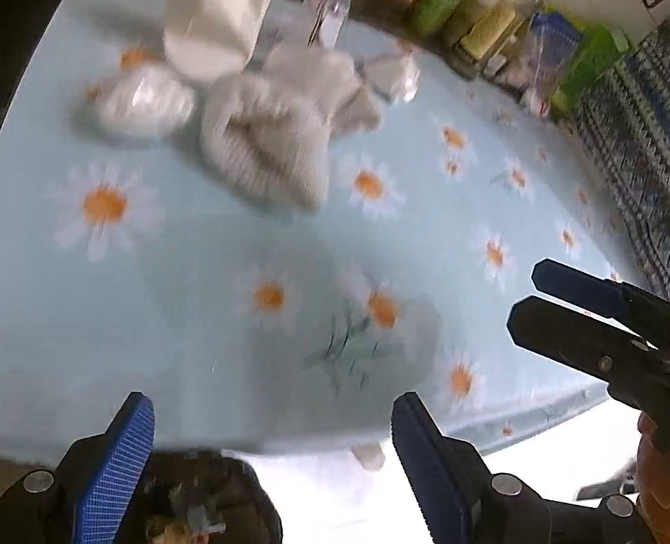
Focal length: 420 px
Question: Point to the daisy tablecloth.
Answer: column 206, row 275

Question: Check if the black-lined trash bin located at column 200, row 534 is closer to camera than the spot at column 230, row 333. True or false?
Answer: False

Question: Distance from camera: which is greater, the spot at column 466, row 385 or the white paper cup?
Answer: The spot at column 466, row 385

